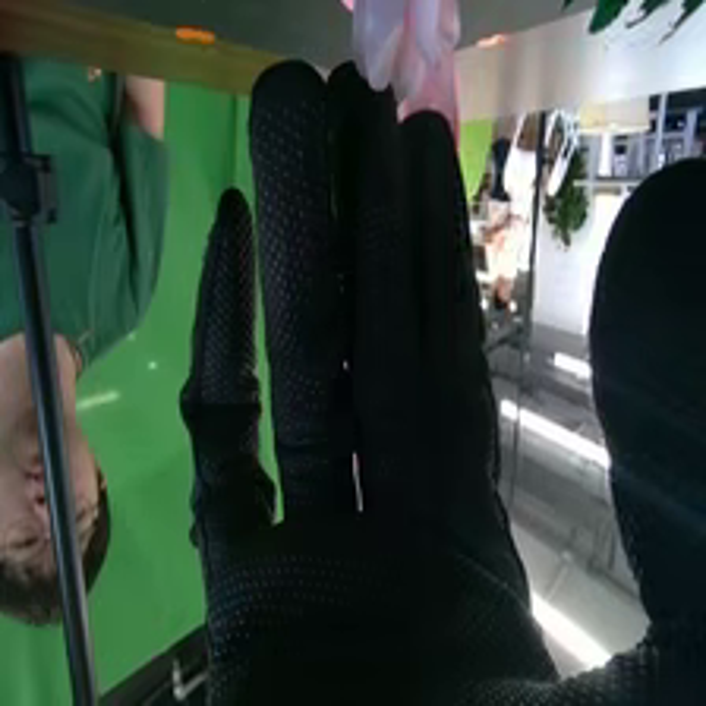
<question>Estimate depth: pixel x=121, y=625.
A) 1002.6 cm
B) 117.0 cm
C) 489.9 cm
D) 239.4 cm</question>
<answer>B) 117.0 cm</answer>
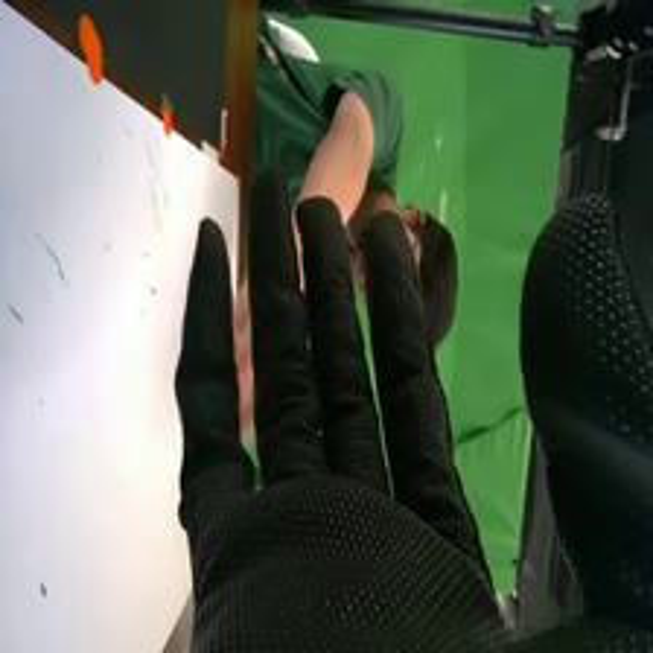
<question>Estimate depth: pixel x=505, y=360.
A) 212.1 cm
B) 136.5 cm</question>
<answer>B) 136.5 cm</answer>
